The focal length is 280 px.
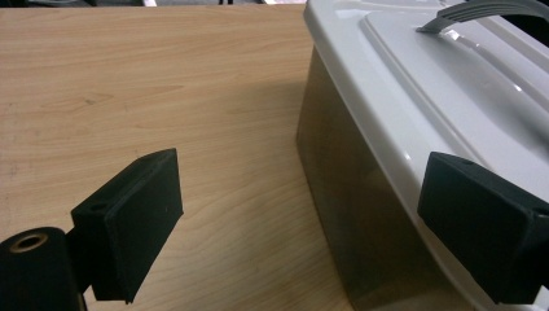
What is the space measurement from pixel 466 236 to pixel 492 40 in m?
0.207

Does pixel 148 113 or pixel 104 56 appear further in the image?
pixel 104 56

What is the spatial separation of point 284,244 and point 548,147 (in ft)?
0.584

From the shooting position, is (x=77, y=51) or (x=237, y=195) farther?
(x=77, y=51)

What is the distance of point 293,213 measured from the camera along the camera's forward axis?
0.792ft

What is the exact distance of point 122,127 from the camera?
0.878ft

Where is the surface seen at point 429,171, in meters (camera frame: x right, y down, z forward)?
(0.050, 0.005, 0.091)

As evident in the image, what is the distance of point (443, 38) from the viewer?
209 mm

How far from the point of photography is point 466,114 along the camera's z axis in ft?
0.520

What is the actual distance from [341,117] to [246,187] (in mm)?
106

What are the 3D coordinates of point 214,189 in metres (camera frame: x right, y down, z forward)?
(-0.052, 0.029, 0.243)

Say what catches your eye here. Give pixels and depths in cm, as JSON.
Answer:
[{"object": "white lid", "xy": [416, 97], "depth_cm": 16.1}]

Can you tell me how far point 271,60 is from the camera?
0.385 metres

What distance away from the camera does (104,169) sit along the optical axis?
237 mm

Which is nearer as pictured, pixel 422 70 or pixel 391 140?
pixel 391 140

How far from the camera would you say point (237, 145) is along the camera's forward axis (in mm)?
278

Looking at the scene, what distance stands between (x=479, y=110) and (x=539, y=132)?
0.038 m

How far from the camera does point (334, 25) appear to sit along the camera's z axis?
184mm
